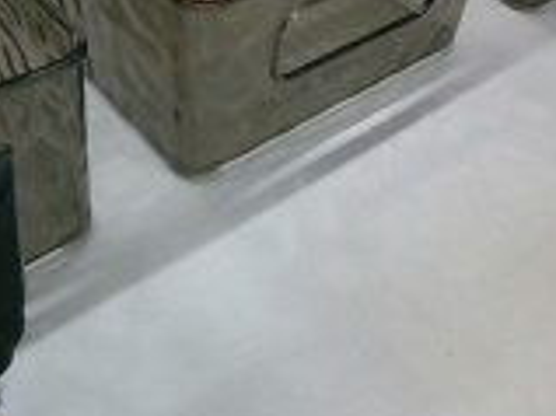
1. depth from camera for the spot at (43, 141)
Roughly is fine.
approximately 8 in
2. Is the spot at (288, 82) at a shallower depth than the spot at (410, 372)? (yes/no)
no
3. Tell me the distance between the spot at (302, 187) and the spot at (410, 372). Roughly is fine.
approximately 3 in
